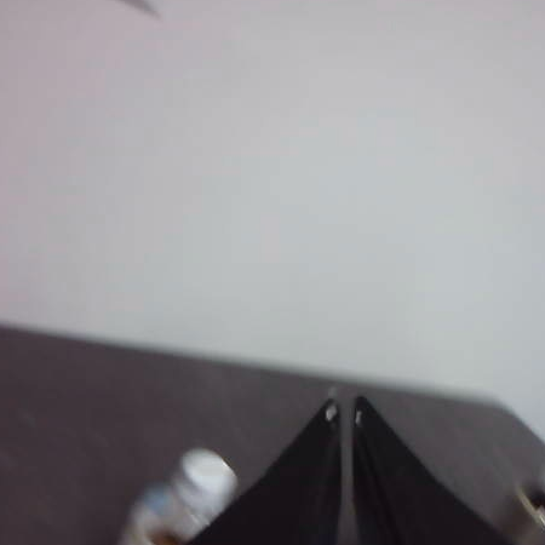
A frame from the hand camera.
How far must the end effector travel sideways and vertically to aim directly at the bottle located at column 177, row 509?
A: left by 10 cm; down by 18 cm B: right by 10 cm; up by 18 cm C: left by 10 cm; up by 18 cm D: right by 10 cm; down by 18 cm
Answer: A
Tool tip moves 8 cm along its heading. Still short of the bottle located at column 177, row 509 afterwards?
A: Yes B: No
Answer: A
